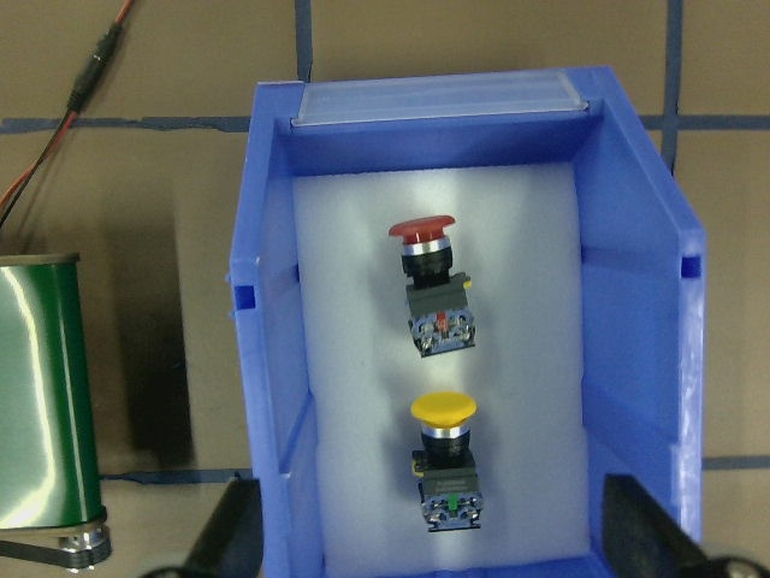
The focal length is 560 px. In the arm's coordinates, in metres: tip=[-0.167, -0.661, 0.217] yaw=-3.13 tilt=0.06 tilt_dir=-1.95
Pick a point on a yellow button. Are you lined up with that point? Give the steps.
Yellow button: at (445, 410)
Where the gripper would land: (399, 362)
Error right in the picture ≈ 0.027 m
Error up in the picture ≈ -0.024 m
Picture right, in the arm's axes = (cos(yaw), sin(yaw)) = (cos(-3.13), sin(-3.13)) = (-1.000, -0.012)
Picture up, in the arm's axes = (-sin(yaw), cos(yaw)) = (0.012, -1.000)
Move = error right × picture right + error up × picture up = 0.027 × (-1.000, -0.012) + (-0.024) × (0.012, -1.000) = (-0.027, 0.024) m
Target = tip + move = (-0.167, -0.661) + (-0.027, 0.024) = (-0.194, -0.637) m
Length of the move = √((-0.027)² + 0.024²) = 0.036 m
Lined up (within 0.02 m)? 0.036 ≥ 0.02, so no
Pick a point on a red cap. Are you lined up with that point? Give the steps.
Red cap: at (424, 229)
Where the gripper would land: (399, 362)
Error right in the picture ≈ 0.015 m
Error up in the picture ≈ 0.084 m
Picture right, in the arm's axes = (cos(yaw), sin(yaw)) = (cos(-3.13), sin(-3.13)) = (-1.000, -0.012)
Picture up, in the arm's axes = (-sin(yaw), cos(yaw)) = (0.012, -1.000)
Move = error right × picture right + error up × picture up = 0.015 × (-1.000, -0.012) + 0.084 × (0.012, -1.000) = (-0.014, -0.084) m
Target = tip + move = (-0.167, -0.661) + (-0.014, -0.084) = (-0.181, -0.745) m
Length of the move = √((-0.014)² + (-0.084)²) = 0.085 m
Lined up (within 0.02 m)? 0.085 ≥ 0.02, so no
